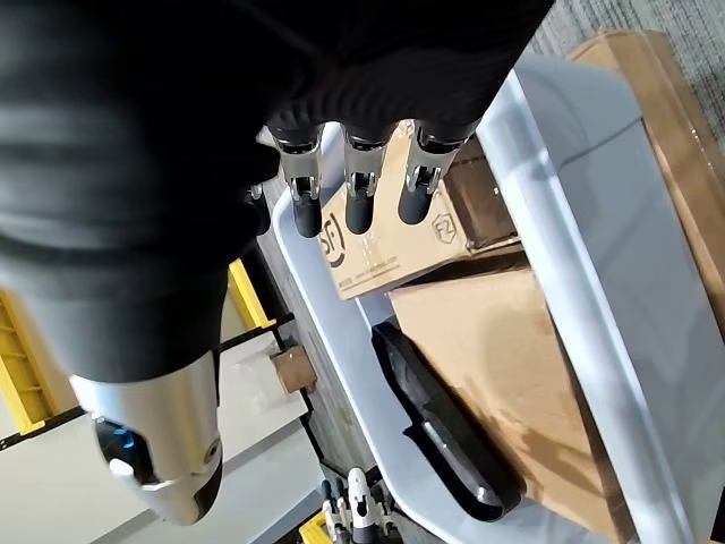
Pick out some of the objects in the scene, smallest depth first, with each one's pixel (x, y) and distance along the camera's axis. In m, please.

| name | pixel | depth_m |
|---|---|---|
| white plastic bin | [565, 145] | 0.258 |
| cardboard box | [468, 217] | 0.300 |
| cardboard box | [691, 161] | 0.355 |
| cardboard box | [492, 338] | 0.359 |

